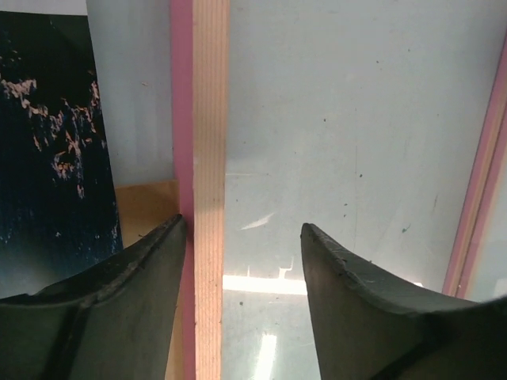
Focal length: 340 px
(1) how far to the pink bar at [183, 81] from the fingertips
Solution: 7 centimetres
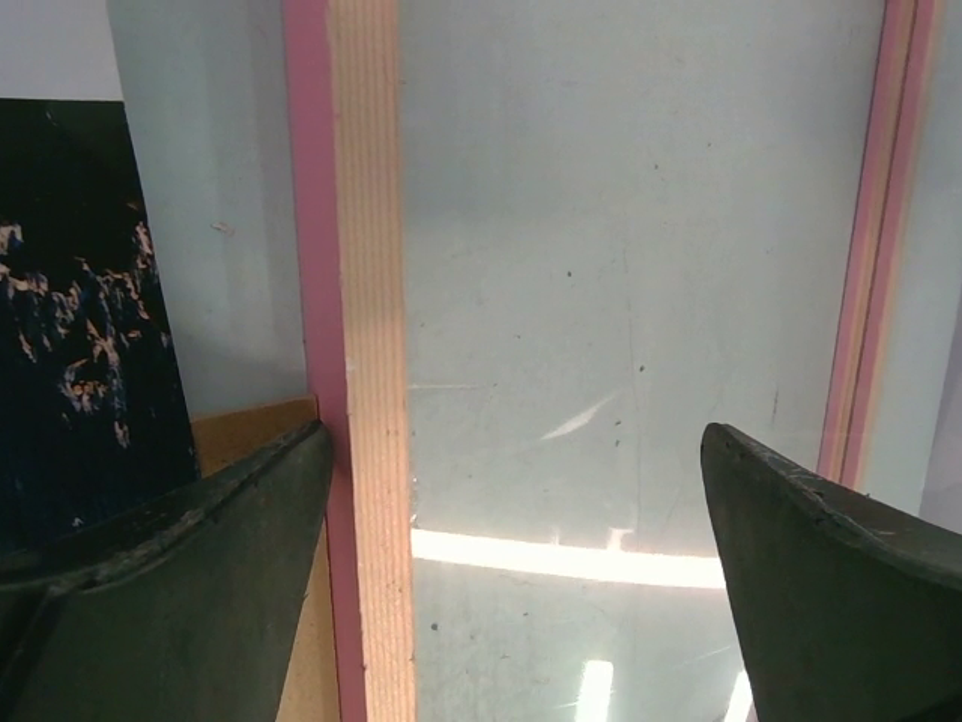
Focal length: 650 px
(2) how far to the pink bar at [311, 116] from the fingertips
Solution: 8 centimetres
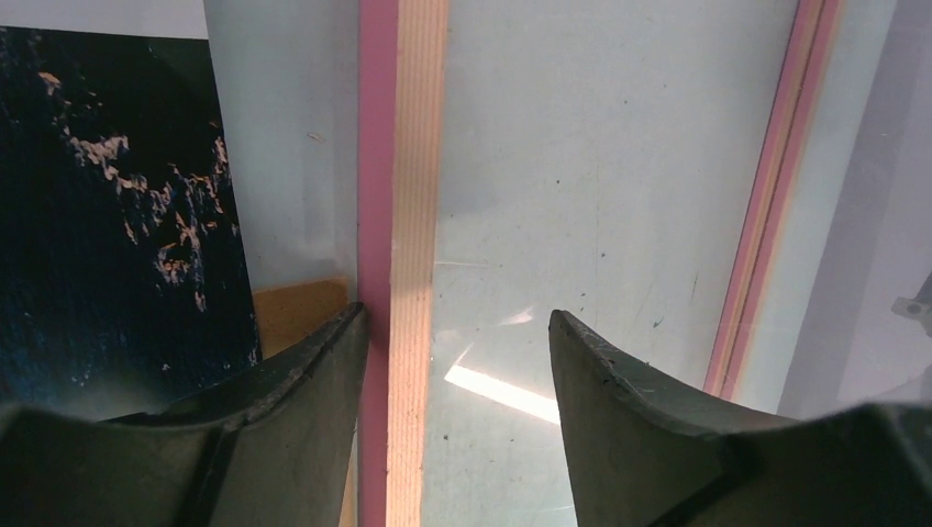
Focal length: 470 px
(3) how far to the pink bar at [370, 150] from the fingertips
Solution: 6 centimetres
